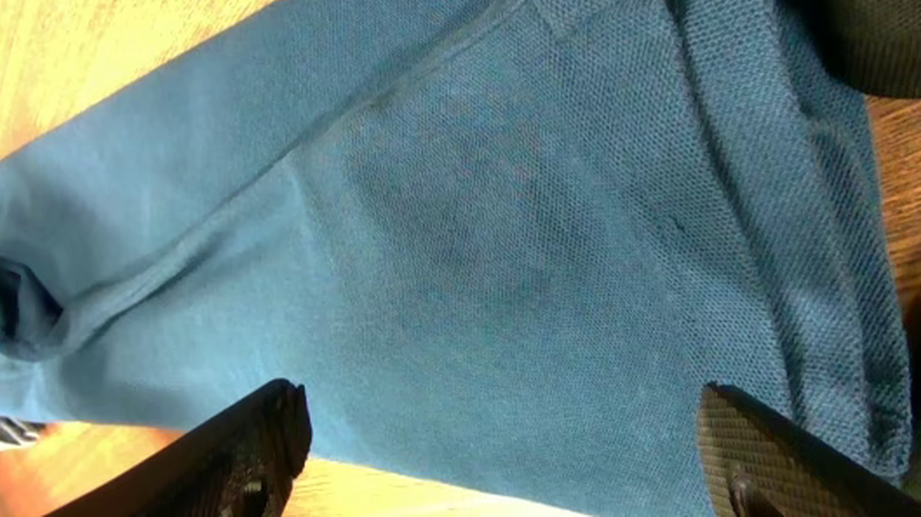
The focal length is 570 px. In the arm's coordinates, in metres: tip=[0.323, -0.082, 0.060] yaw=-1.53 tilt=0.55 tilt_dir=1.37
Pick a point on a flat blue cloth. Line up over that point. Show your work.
Flat blue cloth: at (526, 204)
Going straight down, the gripper lands at: (619, 284)
Gap right in the image ≈ -0.026 m
Gap up in the image ≈ 0.017 m
Image right, in the arm's axes = (cos(yaw), sin(yaw)) = (cos(-1.53), sin(-1.53)) = (0.041, -0.999)
Image up, in the arm's axes = (-sin(yaw), cos(yaw)) = (0.999, 0.041)
Move = gap right · image right + gap up · image up = -0.026 · (0.041, -0.999) + 0.017 · (0.999, 0.041) = (0.016, 0.027) m
Goal = tip + move = (0.323, -0.082) + (0.016, 0.027) = (0.339, -0.055) m
Length of the move = √(0.016² + 0.027²) = 0.031 m
Lined up before the move (within 0.02 m)? 0.031 ≥ 0.02, so no
